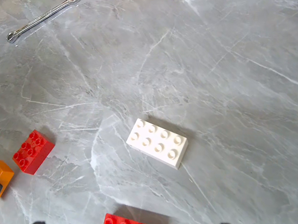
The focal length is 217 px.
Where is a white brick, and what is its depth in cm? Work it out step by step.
Position in the image: (156, 143)
Edge pixels: (130, 132), (184, 154)
Span in pixels = √((184 − 130)² + (154 − 132)²) = 58 px
True span ≈ 6.6 cm
Depth = focal length × true span / span in pixels = 217 × 6.6 / 58 = 24.7 cm
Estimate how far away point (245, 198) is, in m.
0.22
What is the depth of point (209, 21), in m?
0.32
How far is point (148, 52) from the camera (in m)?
0.33
